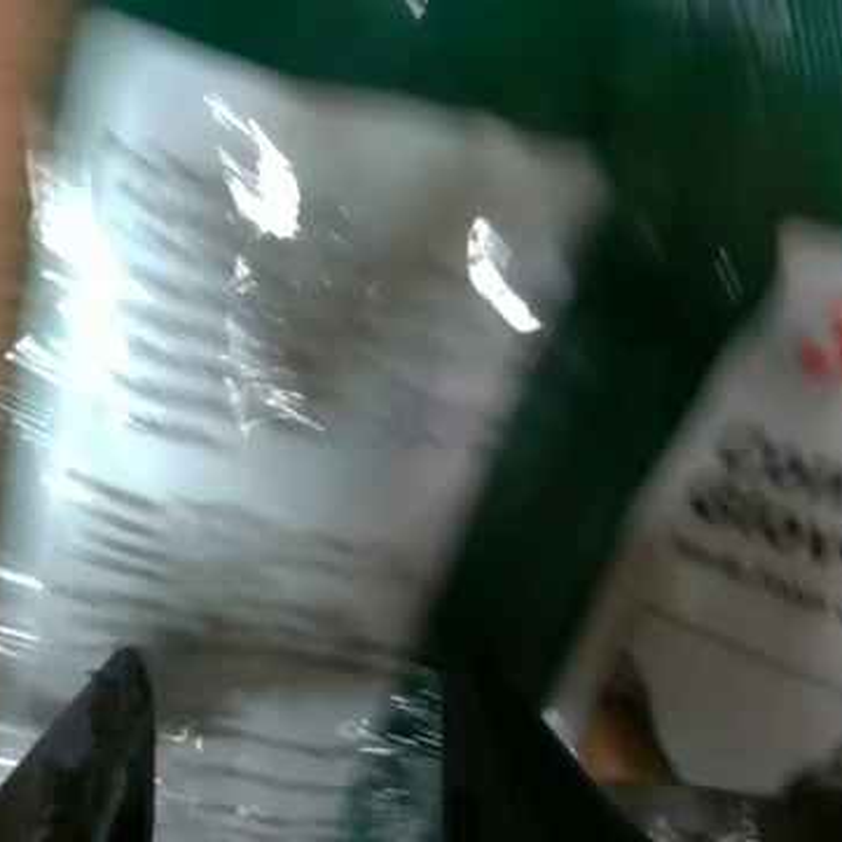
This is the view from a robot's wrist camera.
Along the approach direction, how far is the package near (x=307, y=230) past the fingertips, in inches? Approximately 0.7in.
